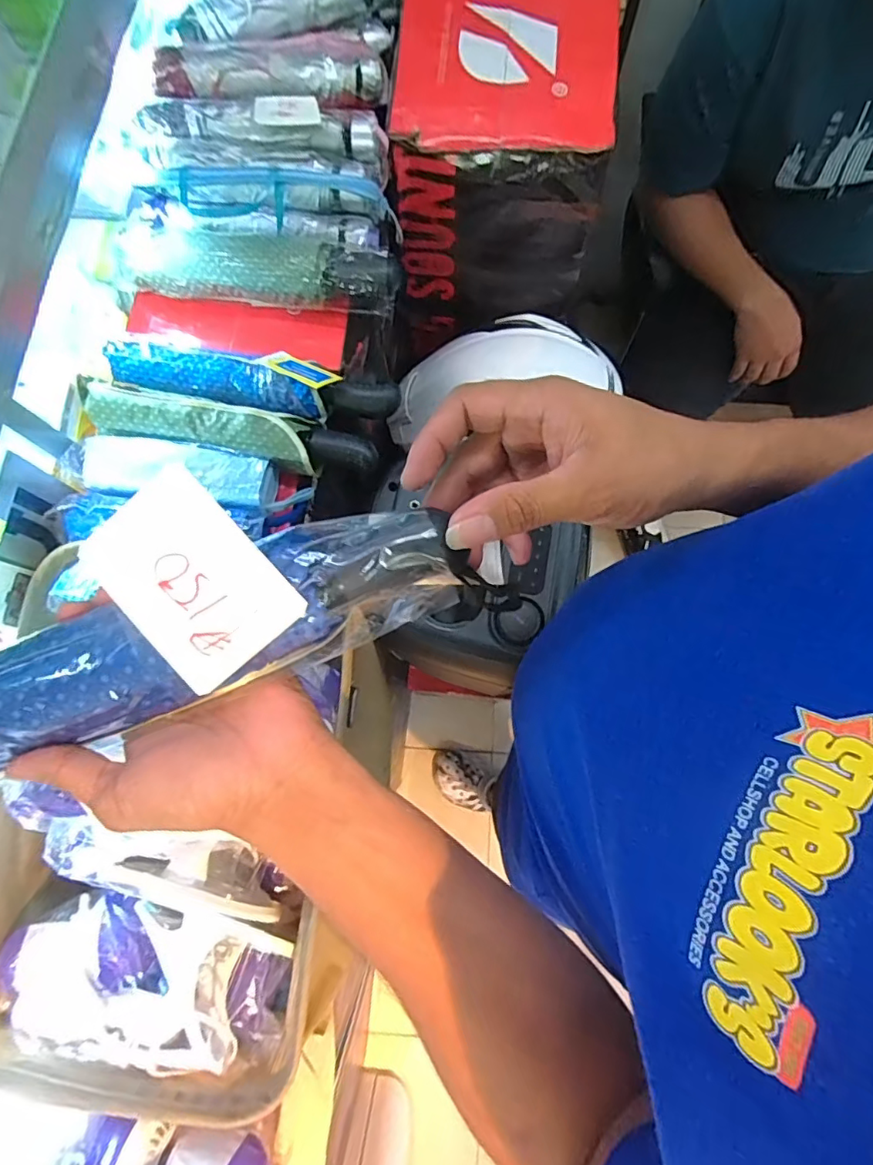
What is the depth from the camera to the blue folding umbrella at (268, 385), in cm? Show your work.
Opposite edges: (104, 350), (395, 408)
True span parallel to the image plane ≈ 29.2 cm
Apparent span = √((395 − 104)² + (408 − 350)²) = 297 px
Focal length ≈ 540 px
Depth = focal length × true span / apparent span = 540 × 29.2 / 297 = 53.1 cm
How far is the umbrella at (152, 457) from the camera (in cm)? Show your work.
Opposite edges: (81, 460), (278, 483)
True span parallel to the image plane ≈ 19.1 cm
Apparent span = √((278 − 81)² + (483 − 460)²) = 198 px
Depth = focal length × true span / apparent span = 540 × 19.1 / 198 = 52.1 cm
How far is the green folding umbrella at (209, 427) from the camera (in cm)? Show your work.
Opposite edges: (80, 401), (308, 448)
True span parallel to the image plane ≈ 22.6 cm
Apparent span = √((308 − 80)² + (448 − 401)²) = 233 px
Depth = focal length × true span / apparent span = 540 × 22.6 / 233 = 52.4 cm
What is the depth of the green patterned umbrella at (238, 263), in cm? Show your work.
Opposite edges: (111, 258), (401, 278)
True span parallel to the image plane ≈ 29.2 cm
Apparent span = √((401 − 111)² + (278 − 258)²) = 291 px
Depth = focal length × true span / apparent span = 540 × 29.2 / 291 = 54.2 cm
